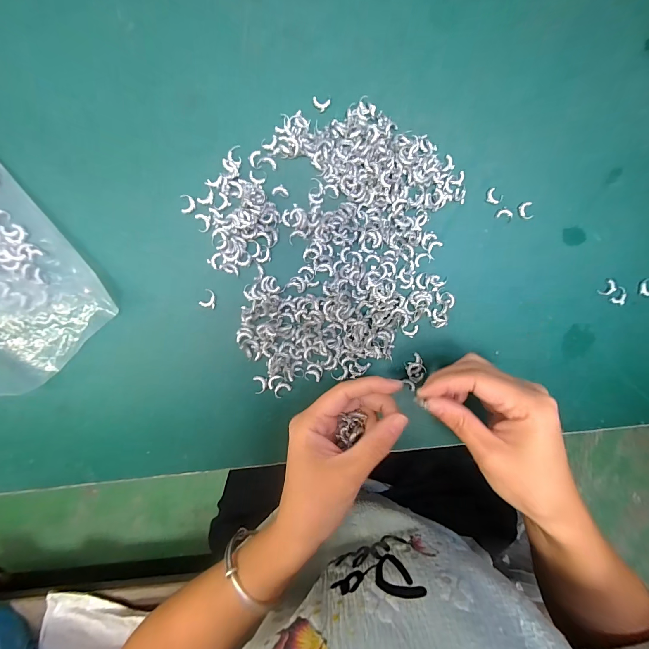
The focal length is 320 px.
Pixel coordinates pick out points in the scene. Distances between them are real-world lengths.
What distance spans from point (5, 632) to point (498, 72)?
1.404m

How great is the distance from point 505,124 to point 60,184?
1.211ft

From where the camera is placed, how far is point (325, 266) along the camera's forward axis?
272mm

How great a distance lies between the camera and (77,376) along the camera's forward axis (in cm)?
27.9

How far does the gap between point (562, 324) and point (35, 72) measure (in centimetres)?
48.0

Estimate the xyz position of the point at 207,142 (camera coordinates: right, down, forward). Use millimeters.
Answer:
(-95, -148, 272)

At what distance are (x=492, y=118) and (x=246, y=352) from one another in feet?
0.938

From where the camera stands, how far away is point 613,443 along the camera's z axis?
1.041 m

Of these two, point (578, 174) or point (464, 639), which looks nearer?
point (464, 639)

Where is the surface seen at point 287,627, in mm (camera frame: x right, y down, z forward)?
(-22, 187, 194)

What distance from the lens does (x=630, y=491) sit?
3.472 feet

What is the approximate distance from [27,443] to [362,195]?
34.8 cm

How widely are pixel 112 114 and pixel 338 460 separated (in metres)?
0.319

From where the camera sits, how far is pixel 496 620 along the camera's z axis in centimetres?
18.4

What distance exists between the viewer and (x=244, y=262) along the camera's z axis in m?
0.274

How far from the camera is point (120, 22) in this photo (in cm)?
26.4

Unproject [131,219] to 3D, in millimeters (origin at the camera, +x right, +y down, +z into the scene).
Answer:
(-158, -85, 275)

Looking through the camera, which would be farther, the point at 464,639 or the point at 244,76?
the point at 244,76

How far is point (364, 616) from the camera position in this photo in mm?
189

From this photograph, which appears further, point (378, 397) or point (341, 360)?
point (341, 360)

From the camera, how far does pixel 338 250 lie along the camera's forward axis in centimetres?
27.5
